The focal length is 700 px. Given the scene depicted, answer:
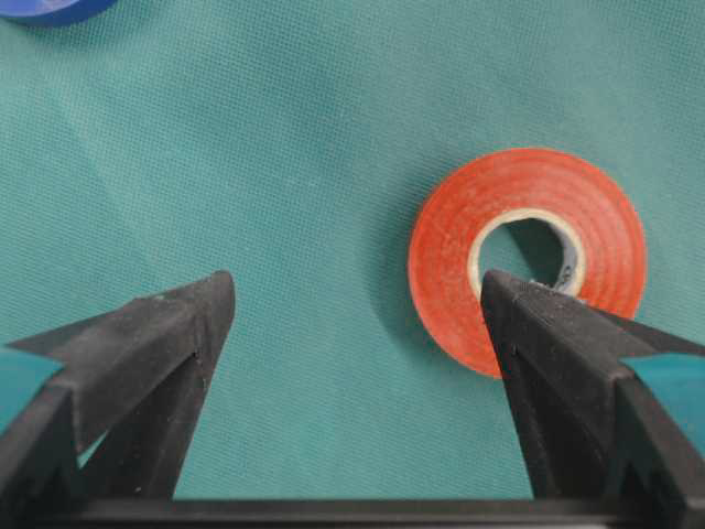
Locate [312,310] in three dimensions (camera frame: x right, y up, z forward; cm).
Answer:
(-1.2, -1.7, 24.6)

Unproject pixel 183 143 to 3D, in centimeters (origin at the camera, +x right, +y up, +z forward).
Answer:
(-5.7, 4.1, 24.2)

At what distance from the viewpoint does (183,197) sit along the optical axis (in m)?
0.244

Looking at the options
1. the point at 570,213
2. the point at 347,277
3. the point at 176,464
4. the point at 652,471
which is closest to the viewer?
the point at 652,471

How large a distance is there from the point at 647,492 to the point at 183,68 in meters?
0.203

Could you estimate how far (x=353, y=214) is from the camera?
242 mm

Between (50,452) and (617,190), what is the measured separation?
18.5 centimetres

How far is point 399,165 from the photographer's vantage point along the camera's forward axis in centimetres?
23.9

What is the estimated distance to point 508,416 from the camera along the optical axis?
0.808 ft

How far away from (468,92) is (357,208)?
2.14 inches

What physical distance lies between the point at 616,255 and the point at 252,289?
0.398 feet

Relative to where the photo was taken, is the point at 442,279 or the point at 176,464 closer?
the point at 176,464

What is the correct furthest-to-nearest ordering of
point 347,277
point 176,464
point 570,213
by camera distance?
point 347,277
point 570,213
point 176,464

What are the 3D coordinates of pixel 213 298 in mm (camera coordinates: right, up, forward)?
(-29, -8, 150)

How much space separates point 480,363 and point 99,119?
0.154 metres

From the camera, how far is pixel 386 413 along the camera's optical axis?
0.248m

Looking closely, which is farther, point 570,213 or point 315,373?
point 315,373

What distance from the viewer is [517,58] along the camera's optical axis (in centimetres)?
23.4

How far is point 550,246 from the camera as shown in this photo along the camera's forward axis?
23.8 centimetres

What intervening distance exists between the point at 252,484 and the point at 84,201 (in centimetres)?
11.8

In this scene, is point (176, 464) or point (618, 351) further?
point (176, 464)

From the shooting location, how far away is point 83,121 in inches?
9.52

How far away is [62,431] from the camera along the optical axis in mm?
91
